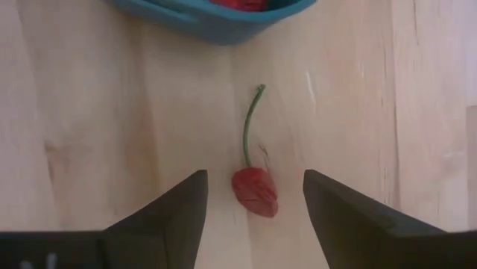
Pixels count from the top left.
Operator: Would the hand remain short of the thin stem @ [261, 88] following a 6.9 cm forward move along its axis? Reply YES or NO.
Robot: NO
